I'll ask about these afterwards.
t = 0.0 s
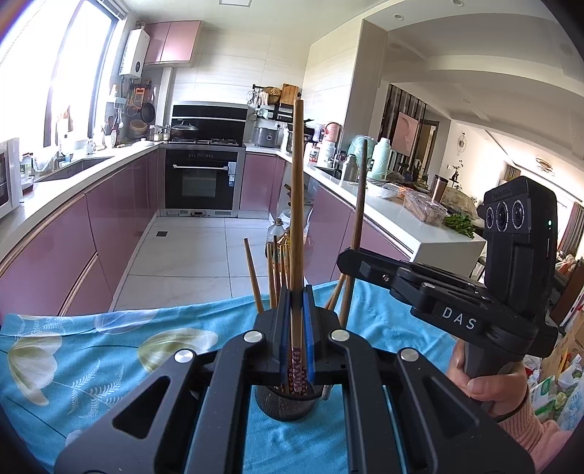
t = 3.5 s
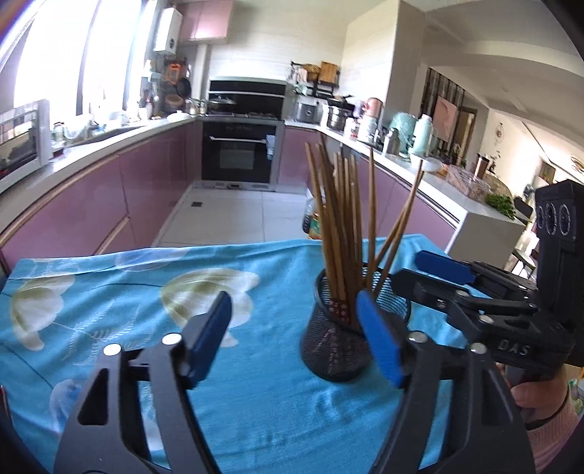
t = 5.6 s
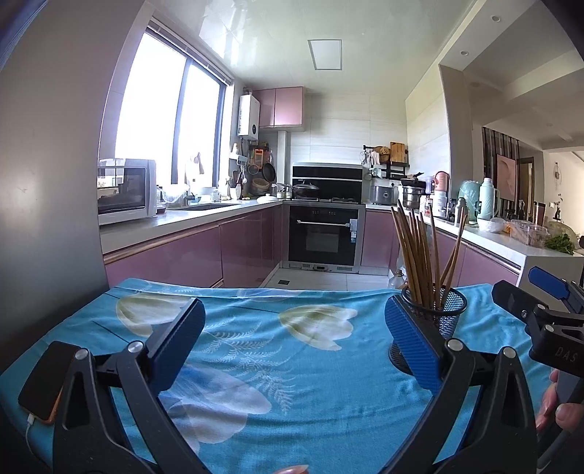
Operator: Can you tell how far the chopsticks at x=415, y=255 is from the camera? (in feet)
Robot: 0.9 feet
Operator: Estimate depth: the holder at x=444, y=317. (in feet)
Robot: 0.6 feet
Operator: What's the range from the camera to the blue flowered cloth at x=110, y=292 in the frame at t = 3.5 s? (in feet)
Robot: 0.7 feet
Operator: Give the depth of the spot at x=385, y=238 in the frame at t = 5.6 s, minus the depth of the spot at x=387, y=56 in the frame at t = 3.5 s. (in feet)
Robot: 3.5 feet
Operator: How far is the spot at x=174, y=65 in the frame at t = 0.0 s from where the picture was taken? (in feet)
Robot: 5.6 feet
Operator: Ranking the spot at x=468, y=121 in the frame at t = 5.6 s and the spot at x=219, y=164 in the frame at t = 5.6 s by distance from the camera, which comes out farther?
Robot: The spot at x=219, y=164 in the frame at t = 5.6 s
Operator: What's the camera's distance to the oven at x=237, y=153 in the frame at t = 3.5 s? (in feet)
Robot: 7.0 feet
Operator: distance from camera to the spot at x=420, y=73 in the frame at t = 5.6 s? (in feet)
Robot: 5.3 feet
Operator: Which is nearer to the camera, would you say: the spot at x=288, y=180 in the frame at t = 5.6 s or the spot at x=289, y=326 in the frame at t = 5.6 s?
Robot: The spot at x=289, y=326 in the frame at t = 5.6 s
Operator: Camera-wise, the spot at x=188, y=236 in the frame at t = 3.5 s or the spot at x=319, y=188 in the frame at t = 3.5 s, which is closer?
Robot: The spot at x=319, y=188 in the frame at t = 3.5 s
